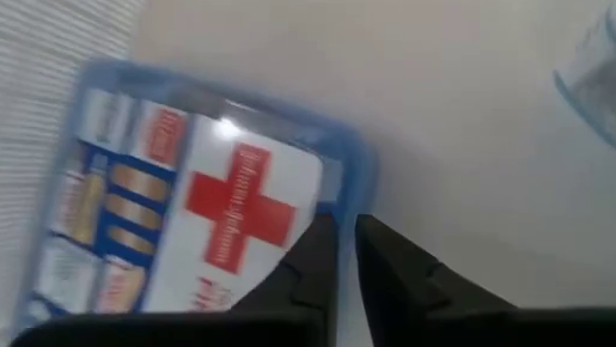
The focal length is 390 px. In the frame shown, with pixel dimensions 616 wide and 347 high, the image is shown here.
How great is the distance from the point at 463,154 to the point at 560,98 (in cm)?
3.6

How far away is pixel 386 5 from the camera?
148 mm

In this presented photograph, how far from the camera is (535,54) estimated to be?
130 millimetres

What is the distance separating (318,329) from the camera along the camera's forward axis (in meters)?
0.046

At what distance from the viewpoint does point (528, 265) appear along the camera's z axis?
0.132 m

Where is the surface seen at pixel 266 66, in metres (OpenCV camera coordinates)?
(-0.018, -0.046, 0.166)

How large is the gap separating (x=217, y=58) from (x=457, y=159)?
11.2 cm

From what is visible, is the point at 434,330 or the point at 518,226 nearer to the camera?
the point at 434,330

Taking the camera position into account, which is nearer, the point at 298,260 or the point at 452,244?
the point at 298,260

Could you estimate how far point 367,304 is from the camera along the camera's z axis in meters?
0.090

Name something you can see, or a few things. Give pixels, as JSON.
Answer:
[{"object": "pack", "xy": [194, 215]}]

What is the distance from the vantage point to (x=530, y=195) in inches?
5.16

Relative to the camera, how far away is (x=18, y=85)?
6.88 inches

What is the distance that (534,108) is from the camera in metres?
0.130

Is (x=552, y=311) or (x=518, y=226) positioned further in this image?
(x=518, y=226)

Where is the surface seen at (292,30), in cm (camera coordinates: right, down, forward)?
(-0.6, -6.0, 16.2)

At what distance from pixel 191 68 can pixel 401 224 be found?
117 mm
